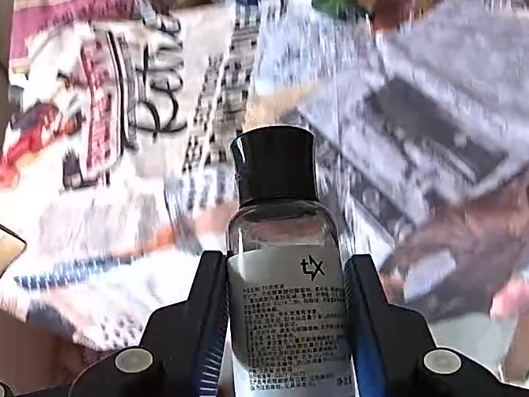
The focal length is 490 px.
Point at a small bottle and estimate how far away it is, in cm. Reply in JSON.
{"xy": [287, 310], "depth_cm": 9.5}
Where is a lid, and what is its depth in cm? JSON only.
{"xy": [274, 163], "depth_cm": 11.4}
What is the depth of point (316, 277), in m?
0.10
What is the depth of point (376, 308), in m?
0.09
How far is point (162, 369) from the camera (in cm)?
7.5
